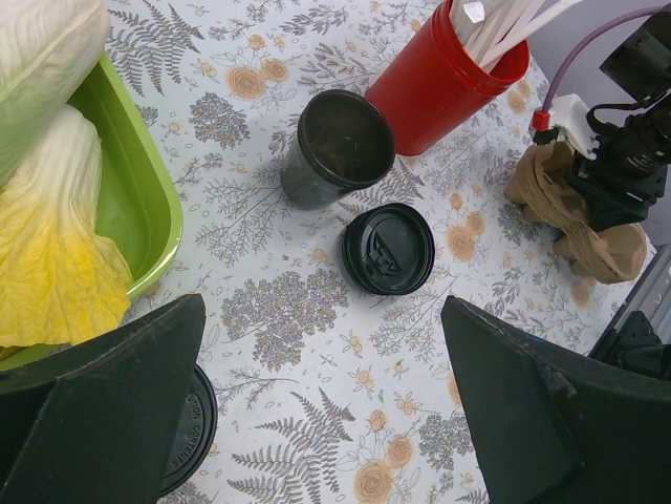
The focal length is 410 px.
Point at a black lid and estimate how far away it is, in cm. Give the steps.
Location: (388, 242)
Edges: (343, 249), (434, 249)
Apparent size = 434 − 343 = 91 px
Physical size ≈ 9.9 cm
Depth = focal length × physical size / apparent size = 410 × 9.9 / 91 = 44.6 cm
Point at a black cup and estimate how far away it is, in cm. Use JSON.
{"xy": [341, 152], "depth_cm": 41.7}
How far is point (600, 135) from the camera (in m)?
0.445
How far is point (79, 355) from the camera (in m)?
0.089
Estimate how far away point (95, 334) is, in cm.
21.9
